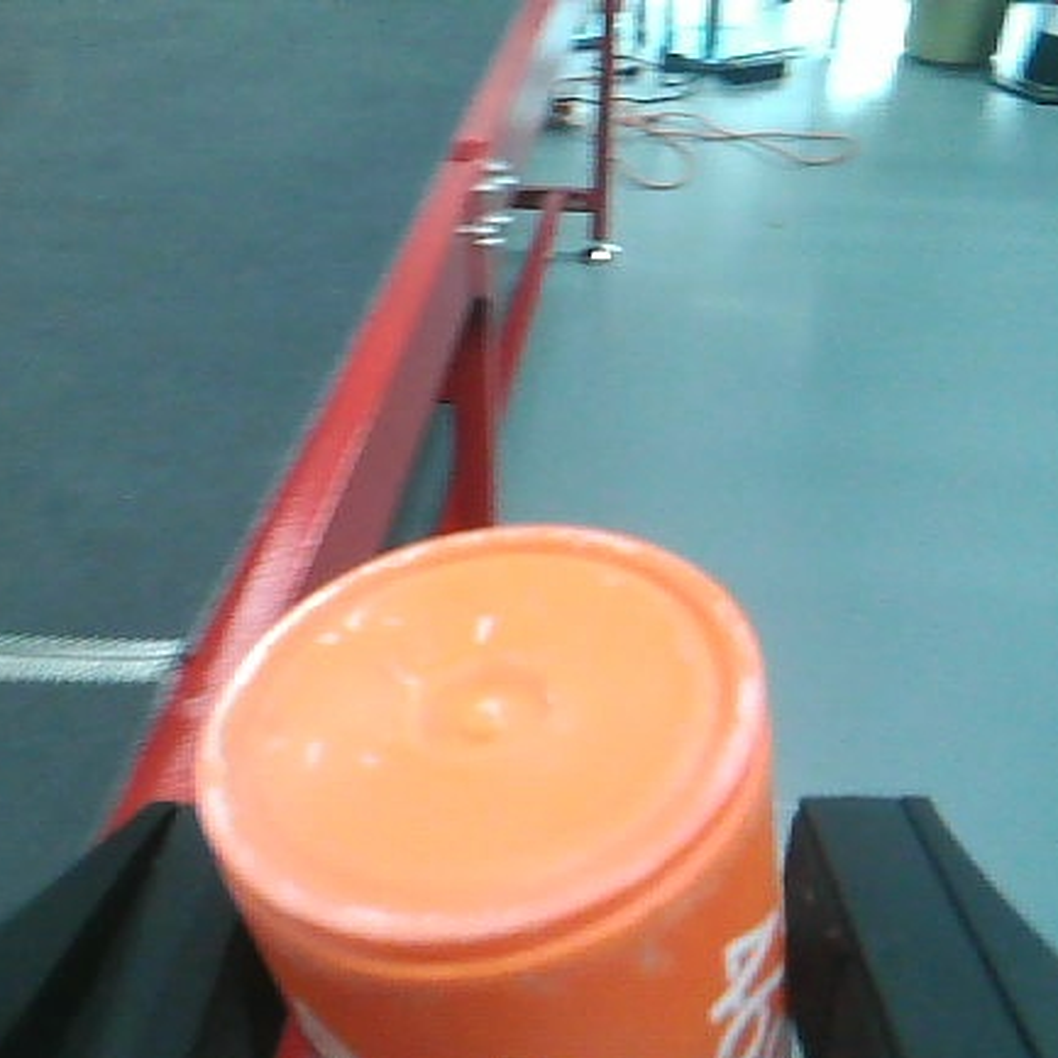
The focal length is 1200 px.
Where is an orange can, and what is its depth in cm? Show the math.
Pixel: (485, 768)
Opposite edges: (228, 881), (772, 841)
Span in the image = sqrt((772 - 228)^2 + (881 - 841)^2) = 545 px
Physical span: about 4.1 cm
Distance from the camera = focal length * physical span / span in the image = 1200 * 4.1 / 545 = 9.0 cm
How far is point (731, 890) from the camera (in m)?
0.089
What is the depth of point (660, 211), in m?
2.815
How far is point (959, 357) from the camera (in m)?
2.384
